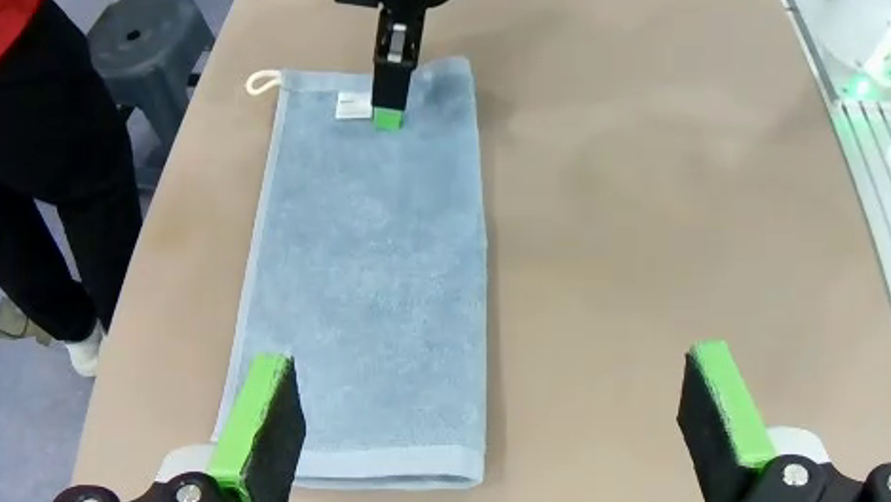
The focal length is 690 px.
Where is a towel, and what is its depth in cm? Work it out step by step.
Pixel: (367, 261)
Edge pixels: (247, 273), (485, 273)
Apparent size = 485 − 247 = 238 px
Physical size ≈ 17.6 cm
Distance from the camera = focal length × physical size ÷ apparent size = 690 × 17.6 ÷ 238 = 51.0 cm
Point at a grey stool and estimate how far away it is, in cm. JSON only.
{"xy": [147, 42], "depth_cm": 131.7}
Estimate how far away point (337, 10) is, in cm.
67.6
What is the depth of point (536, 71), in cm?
62.6
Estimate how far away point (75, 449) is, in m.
1.201
